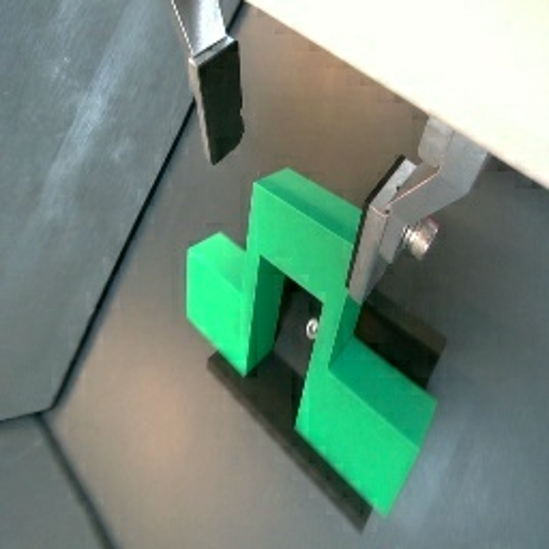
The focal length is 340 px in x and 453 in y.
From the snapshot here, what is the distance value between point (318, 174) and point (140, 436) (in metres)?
0.220

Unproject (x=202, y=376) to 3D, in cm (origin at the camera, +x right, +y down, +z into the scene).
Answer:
(-5.3, 6.2, 26.9)

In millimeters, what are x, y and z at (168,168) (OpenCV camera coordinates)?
(-98, -78, 327)

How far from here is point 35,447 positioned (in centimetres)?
31.0

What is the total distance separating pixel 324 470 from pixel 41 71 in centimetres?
32.9

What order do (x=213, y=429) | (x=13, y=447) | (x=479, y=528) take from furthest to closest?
1. (x=13, y=447)
2. (x=213, y=429)
3. (x=479, y=528)

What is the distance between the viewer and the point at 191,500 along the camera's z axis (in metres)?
0.252

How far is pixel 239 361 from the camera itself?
0.723ft

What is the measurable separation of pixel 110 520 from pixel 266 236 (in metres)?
0.238

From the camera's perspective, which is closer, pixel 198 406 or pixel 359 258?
pixel 359 258

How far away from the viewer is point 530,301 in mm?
194

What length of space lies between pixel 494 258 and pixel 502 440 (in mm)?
80

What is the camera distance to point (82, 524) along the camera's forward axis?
27.6cm

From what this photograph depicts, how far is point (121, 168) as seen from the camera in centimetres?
31.2

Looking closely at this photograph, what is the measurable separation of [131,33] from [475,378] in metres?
0.342

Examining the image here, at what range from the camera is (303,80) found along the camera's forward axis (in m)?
0.286

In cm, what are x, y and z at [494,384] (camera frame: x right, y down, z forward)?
(13.1, 4.8, 19.3)

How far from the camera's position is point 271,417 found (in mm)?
204

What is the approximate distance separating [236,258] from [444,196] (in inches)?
6.11

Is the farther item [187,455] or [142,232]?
[142,232]

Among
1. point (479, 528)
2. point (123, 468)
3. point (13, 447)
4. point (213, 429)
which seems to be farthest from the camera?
point (13, 447)

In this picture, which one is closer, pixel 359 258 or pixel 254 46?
pixel 359 258

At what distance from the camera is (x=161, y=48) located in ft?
1.018
